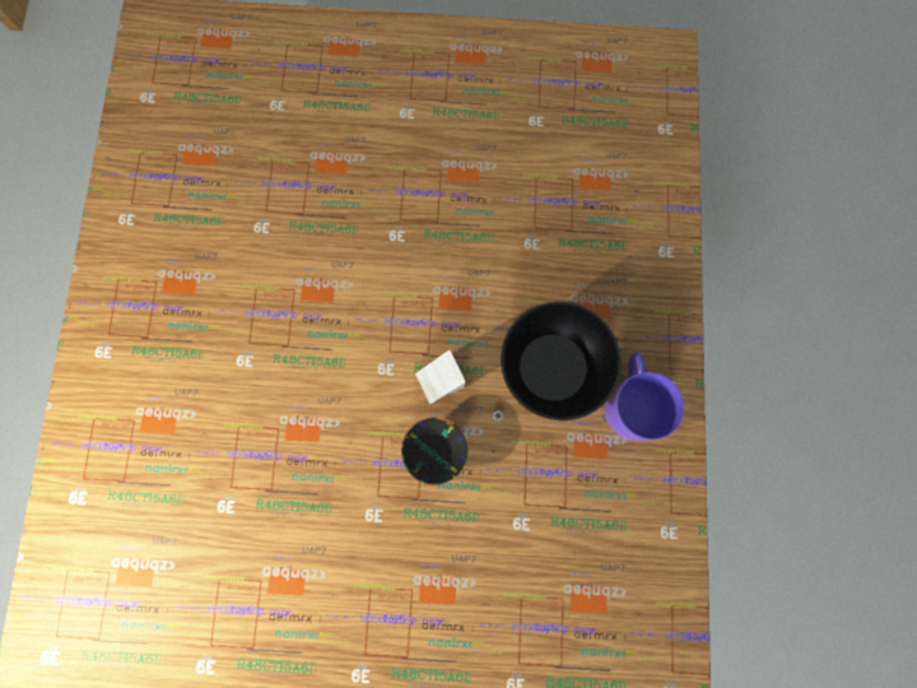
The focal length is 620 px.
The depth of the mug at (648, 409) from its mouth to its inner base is 6.4 cm.
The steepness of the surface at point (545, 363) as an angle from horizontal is 0°.
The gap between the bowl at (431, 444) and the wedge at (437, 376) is 3.5 cm.
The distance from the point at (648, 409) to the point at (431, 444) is 30.7 cm.
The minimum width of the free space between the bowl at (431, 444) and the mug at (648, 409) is 19.8 cm.
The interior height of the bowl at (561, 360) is 6.1 cm.
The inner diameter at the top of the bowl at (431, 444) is 8.5 cm.
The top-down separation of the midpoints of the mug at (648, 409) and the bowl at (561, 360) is 12.8 cm.
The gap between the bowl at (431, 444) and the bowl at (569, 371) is 8.3 cm.
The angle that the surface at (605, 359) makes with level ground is 64°.
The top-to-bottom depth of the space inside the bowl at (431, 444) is 3.3 cm.
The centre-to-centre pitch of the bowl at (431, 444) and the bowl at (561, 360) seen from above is 20.3 cm.
